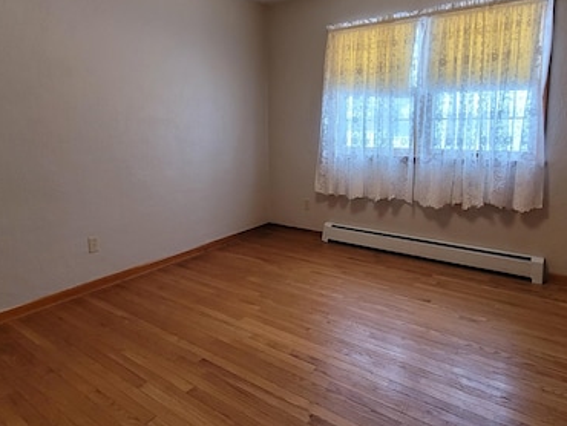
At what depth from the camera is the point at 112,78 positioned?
2785 mm

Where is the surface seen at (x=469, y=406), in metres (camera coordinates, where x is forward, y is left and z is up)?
(1.70, -0.79, -0.80)

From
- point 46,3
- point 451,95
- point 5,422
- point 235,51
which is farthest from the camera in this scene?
point 235,51

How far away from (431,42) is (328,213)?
1.86 meters

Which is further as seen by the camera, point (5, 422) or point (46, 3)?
point (46, 3)

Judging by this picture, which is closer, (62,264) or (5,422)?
(5,422)

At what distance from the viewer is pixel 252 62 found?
12.9 feet

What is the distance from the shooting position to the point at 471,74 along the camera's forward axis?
9.46ft

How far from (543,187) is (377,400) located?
2054 mm

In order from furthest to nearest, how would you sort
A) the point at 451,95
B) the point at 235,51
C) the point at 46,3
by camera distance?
the point at 235,51 > the point at 451,95 > the point at 46,3

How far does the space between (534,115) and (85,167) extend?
10.6 ft

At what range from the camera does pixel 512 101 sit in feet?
9.07

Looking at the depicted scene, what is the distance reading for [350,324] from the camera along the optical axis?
7.79 feet

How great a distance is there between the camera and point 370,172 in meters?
3.56

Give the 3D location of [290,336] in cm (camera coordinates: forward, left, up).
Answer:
(225, -4, -68)

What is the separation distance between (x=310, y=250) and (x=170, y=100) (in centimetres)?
184

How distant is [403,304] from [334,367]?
0.85m

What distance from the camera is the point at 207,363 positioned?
201 centimetres

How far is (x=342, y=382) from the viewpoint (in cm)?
186

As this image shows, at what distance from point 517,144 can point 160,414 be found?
2.84 m

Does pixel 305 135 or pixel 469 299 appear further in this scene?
pixel 305 135

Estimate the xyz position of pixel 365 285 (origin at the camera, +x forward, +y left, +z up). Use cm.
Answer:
(290, -61, -52)

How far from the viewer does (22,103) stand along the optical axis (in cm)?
237
